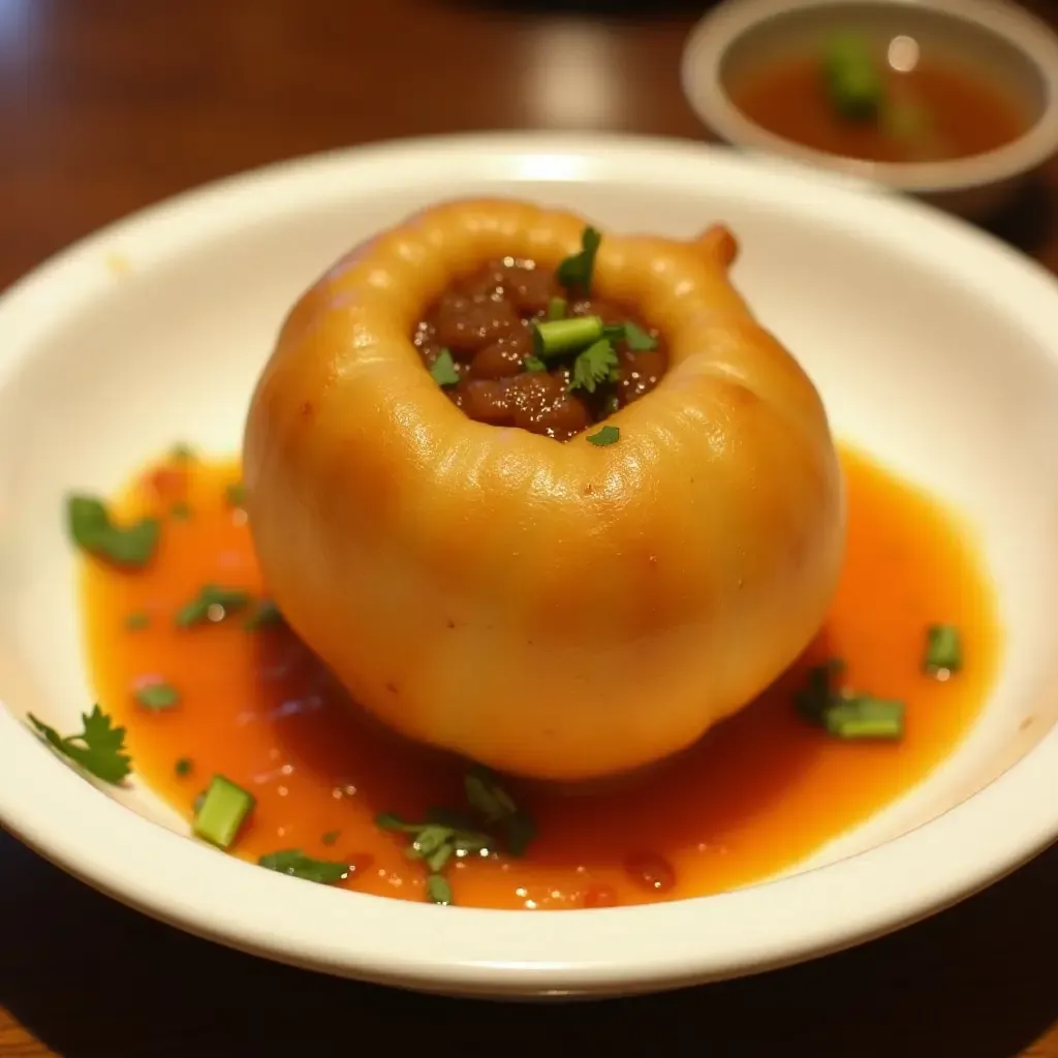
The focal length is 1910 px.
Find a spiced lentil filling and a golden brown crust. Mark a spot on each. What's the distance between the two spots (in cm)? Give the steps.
Spiced lentil filling: at (537, 345), depth ≈ 32.4 cm
Golden brown crust: at (540, 522), depth ≈ 30.3 cm
Difference across the image ≈ 3.0 cm
Depth difference = 32.4 − 30.3 = 2.1 cm
Distance = √(difference across the image² + depth difference²) = √(3.0² + 2.1²) = 3.7 cm
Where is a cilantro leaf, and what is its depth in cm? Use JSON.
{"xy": [91, 746], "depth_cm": 32.5}
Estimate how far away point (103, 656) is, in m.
0.364
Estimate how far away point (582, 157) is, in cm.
44.6
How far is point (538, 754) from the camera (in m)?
0.319
